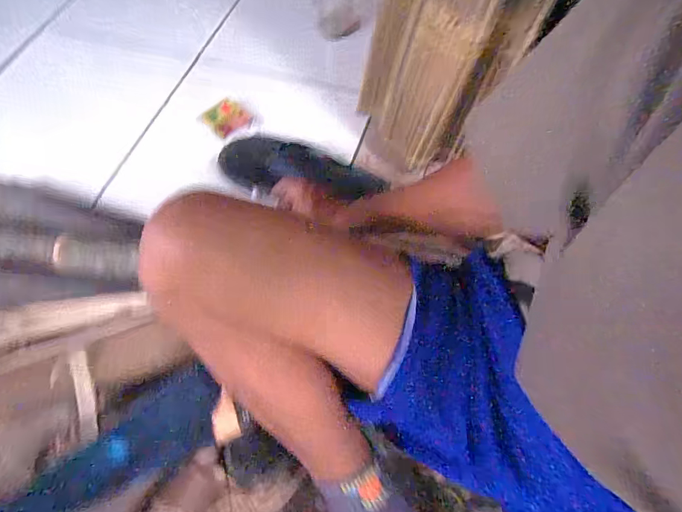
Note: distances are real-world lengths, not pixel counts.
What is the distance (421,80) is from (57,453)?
0.71m

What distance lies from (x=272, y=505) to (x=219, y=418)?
5.21 inches

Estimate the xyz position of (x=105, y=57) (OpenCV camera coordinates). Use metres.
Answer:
(-0.521, -0.440, 0.903)

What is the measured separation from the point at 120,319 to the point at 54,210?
24.8cm

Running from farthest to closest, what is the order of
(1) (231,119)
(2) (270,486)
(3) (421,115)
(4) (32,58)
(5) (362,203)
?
1. (4) (32,58)
2. (1) (231,119)
3. (3) (421,115)
4. (2) (270,486)
5. (5) (362,203)

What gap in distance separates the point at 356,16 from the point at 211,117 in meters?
0.36

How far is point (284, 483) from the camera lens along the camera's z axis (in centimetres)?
53.9

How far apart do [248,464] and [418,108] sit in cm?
55.3

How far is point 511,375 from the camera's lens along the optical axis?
39.4 centimetres

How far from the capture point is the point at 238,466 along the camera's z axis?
0.55 metres

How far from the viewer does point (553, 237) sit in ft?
1.32

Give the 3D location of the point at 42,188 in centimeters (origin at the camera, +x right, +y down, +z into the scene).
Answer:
(-50.3, -11.4, 67.8)

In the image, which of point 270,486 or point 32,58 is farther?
point 32,58

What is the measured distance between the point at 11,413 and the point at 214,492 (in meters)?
0.32

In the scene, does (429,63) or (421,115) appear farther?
(421,115)

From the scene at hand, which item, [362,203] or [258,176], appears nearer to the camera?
[362,203]

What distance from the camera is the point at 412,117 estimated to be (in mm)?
661

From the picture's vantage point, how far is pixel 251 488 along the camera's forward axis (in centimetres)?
53.4

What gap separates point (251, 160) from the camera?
685mm

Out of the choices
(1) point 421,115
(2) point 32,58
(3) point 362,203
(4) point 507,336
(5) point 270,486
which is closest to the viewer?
(4) point 507,336

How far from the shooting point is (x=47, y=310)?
23.27 inches

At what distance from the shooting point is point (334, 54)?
901mm

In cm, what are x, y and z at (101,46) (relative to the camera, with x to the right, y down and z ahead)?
(-52.4, -45.8, 89.0)
